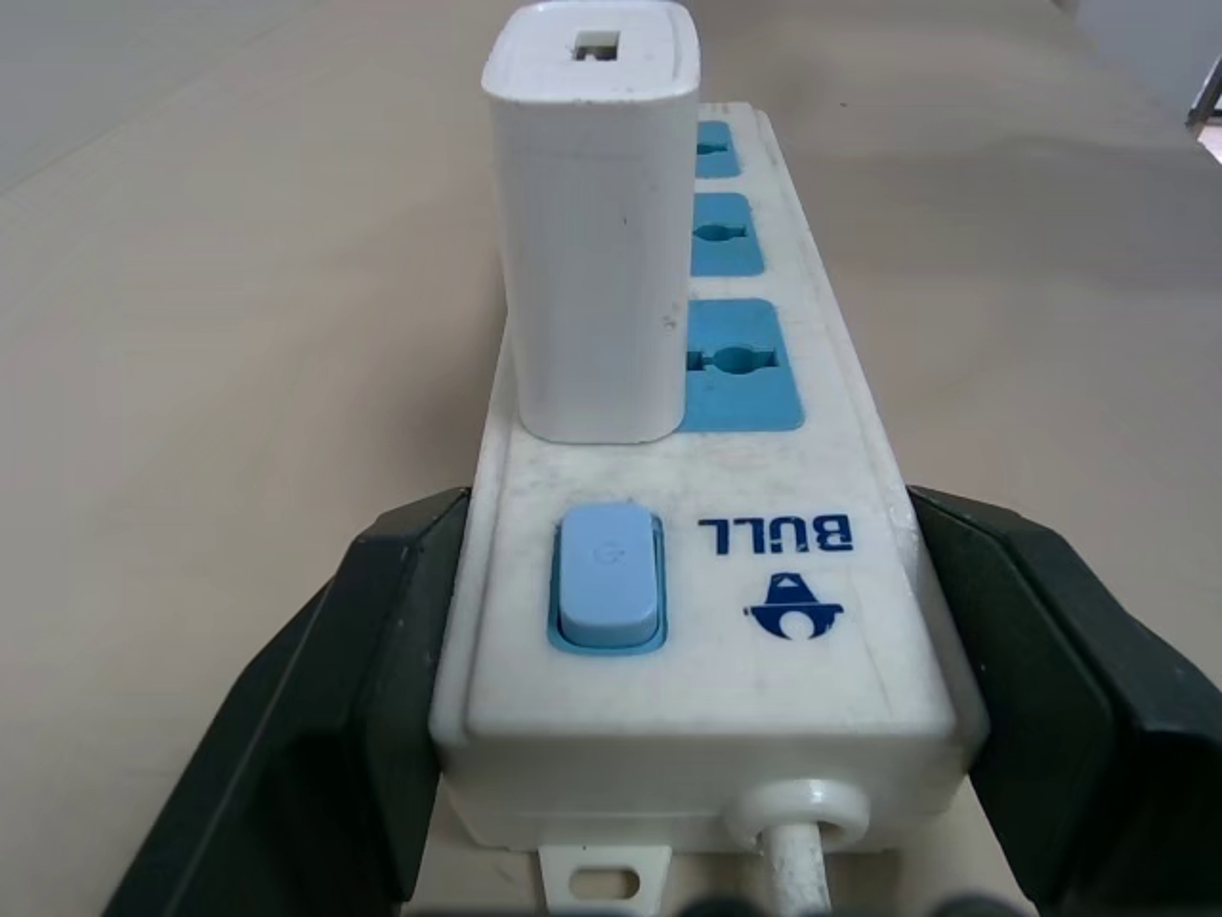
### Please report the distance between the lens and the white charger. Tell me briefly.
Maybe 8.3 cm.

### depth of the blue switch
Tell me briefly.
Roughly 8.2 cm from the viewpoint.

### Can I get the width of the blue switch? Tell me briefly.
Around 1.2 cm across.

